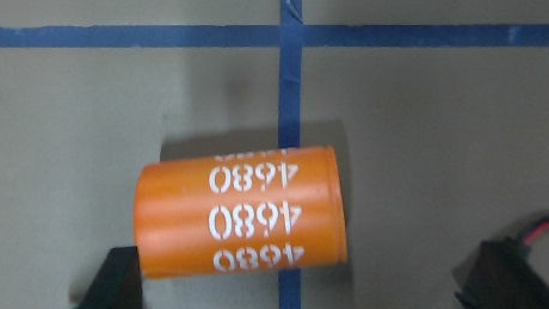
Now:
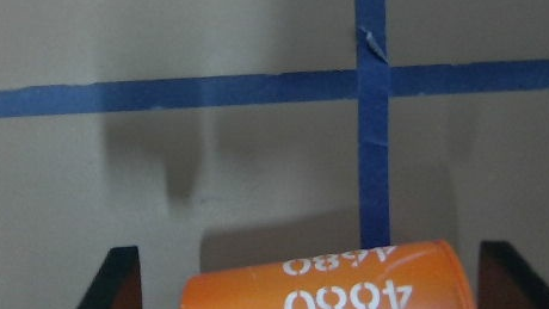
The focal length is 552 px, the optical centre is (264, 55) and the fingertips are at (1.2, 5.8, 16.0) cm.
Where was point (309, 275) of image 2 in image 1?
[231, 161]
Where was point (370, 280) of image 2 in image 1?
[271, 163]
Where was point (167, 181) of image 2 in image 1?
[140, 101]
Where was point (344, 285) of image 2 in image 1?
[251, 162]
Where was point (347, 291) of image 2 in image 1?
[254, 168]
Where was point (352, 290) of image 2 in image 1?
[257, 168]
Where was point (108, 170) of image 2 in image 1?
[98, 90]
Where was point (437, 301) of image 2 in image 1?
[316, 181]
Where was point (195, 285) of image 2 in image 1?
[149, 168]
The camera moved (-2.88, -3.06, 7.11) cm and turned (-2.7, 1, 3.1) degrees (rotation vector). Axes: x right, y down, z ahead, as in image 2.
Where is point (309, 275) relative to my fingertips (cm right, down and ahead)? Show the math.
In image 1: (231, 161)
Lens distortion: small
With the camera's turn undone = (231, 161) rotated by (2.7, -1, -3.1) degrees = (227, 136)
Disparity in y = 136 - 275 = -139 px
Pixels from centre = 136 - 55 = 81 px
Depth = (focal length * move down - pixels from centre * move ahead) / disparity = (552 * (-3.06) - 81 * 7.11) / (-139) = (-1689.12 - 575.91) / (-139) = -2265.03 / (-139) = 16.3 cm
Right of the camera = (x - centre x) * depth / focal length = (309 - 264) * 16.3 / 552 = 1.3 cm
Down from the camera = (y - centre y) * depth / focal length = (275 - 55) * 16.3 / 552 = 6.5 cm
From the fingertips = (right, down, depth) - fingertips = (1.3, 6.5, 16.3) - (1.2, 5.8, 16.0) = (0.1, 0.7, 0.3) cm
Would the fingertips close on that exact spot? yes
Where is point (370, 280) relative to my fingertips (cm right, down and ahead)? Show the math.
In image 1: (271, 163)
Lens distortion: small
With the camera's turn undone = (271, 163) rotated by (2.7, -1, -3.1) degrees = (266, 136)
Disparity in y = 136 - 280 = -144 px
Pixels from centre = 136 - 55 = 81 px
Depth = (focal length * move down - pixels from centre * move ahead) / disparity = (552 * (-3.06) - 81 * 7.11) / (-144) = (-1689.12 - 575.91) / (-144) = -2265.03 / (-144) = 15.7 cm
Right of the camera = (x - centre x) * depth / focal length = (370 - 264) * 15.7 / 552 = 3.0 cm
Down from the camera = (y - centre y) * depth / focal length = (280 - 55) * 15.7 / 552 = 6.4 cm
From the fingertips = (right, down, depth) - fingertips = (3.0, 6.4, 15.7) - (1.2, 5.8, 16.0) = (1.8, 0.6, -0.3) cm
Would the fingertips close on that exact spot? yes
